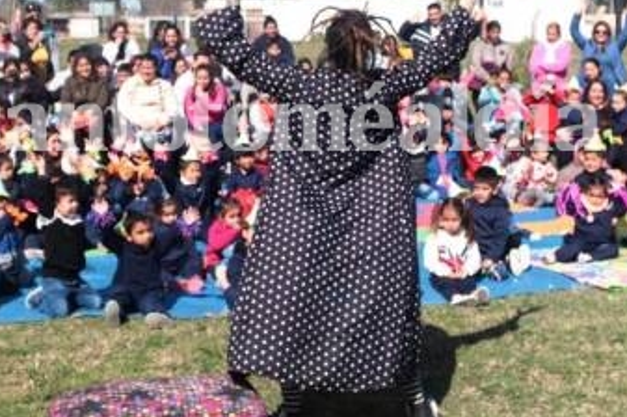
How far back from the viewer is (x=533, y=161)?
10.7m

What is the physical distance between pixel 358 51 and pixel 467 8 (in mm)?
524

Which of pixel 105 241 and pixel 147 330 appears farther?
pixel 105 241

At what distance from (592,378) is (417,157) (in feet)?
18.8

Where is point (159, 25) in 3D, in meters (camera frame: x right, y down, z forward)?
(-1.69, -2.01, 11.73)

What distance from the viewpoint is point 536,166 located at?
35.1 ft

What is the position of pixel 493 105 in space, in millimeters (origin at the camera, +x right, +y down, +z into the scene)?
(1978, -1136, 11908)

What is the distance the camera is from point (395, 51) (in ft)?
14.6

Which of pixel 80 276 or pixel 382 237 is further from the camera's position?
pixel 80 276

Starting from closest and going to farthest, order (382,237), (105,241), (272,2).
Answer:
(382,237)
(105,241)
(272,2)

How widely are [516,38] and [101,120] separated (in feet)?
109

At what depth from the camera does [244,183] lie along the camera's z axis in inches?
361

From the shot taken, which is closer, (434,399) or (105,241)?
(434,399)

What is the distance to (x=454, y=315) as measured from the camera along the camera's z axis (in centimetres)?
680

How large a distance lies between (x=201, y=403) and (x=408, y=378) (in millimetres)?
877

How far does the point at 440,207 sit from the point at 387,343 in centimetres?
356

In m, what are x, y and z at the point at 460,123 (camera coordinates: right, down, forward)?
(1.58, -0.92, 11.70)

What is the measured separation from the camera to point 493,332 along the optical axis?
253 inches

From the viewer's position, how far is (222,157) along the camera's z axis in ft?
31.8

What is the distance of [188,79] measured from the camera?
1014cm

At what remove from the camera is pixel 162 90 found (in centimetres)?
988

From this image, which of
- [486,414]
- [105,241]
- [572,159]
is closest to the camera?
[486,414]

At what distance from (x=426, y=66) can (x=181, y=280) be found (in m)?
3.51
